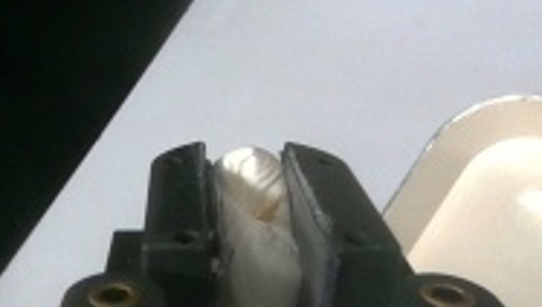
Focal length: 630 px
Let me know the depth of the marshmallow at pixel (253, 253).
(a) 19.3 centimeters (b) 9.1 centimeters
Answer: b
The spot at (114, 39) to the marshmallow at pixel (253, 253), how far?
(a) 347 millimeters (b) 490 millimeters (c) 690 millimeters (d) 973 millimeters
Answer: d
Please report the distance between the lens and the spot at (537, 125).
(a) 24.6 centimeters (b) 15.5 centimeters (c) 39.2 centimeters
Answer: a
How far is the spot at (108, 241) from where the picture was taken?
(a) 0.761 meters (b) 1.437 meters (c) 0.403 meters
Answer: c
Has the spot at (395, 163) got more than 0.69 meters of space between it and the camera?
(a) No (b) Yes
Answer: a
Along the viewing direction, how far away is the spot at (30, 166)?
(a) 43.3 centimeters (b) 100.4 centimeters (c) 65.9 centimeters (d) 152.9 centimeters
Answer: b
